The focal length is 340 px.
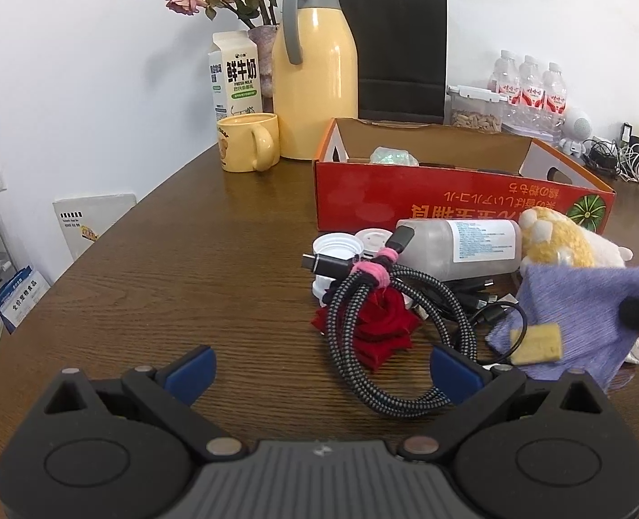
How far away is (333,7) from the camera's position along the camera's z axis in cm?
41.1

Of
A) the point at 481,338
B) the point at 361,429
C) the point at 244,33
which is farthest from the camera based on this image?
the point at 244,33

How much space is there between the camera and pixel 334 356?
164 millimetres

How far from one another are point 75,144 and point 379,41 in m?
0.925

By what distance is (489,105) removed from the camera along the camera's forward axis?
0.525 meters

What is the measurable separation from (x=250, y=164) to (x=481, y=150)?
35.6 cm

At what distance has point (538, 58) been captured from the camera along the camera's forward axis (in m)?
0.548

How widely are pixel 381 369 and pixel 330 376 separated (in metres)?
0.030

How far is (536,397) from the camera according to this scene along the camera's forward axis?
73 mm

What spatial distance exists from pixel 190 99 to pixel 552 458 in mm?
883

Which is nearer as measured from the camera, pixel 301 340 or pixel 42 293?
pixel 301 340

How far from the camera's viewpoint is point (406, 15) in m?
0.482

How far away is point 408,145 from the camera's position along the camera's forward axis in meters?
0.479

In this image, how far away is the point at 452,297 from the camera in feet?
0.625

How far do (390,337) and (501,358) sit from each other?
0.070 meters

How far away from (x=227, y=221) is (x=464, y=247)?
0.806 feet

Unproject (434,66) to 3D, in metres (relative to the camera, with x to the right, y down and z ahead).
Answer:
(0.209, -0.356, 0.522)

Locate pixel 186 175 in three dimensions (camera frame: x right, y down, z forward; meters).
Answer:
(-0.213, -0.135, 0.499)

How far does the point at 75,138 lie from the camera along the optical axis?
0.799 m

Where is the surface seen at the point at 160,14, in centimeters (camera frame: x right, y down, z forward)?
(-39.2, -60.5, 59.7)

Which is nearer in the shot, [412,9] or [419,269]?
[419,269]

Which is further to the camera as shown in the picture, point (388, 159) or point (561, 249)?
point (388, 159)

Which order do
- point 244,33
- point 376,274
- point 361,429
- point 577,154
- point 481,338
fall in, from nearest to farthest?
point 361,429 → point 376,274 → point 481,338 → point 244,33 → point 577,154
